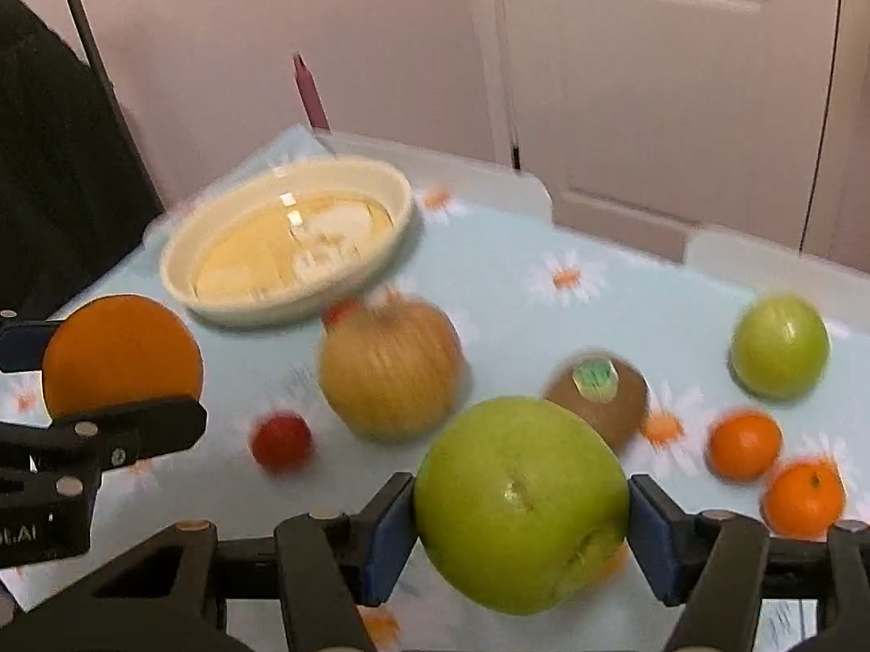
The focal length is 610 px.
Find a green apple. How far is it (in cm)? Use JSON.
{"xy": [519, 494], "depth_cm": 11.6}
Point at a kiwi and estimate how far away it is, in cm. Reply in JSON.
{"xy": [597, 387], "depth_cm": 28.0}
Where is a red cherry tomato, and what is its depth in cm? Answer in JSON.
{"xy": [283, 442], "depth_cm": 28.9}
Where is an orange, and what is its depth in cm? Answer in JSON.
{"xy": [120, 350], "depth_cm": 16.3}
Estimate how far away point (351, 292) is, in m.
0.408
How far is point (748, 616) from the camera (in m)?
0.066
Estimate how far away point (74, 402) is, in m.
0.154
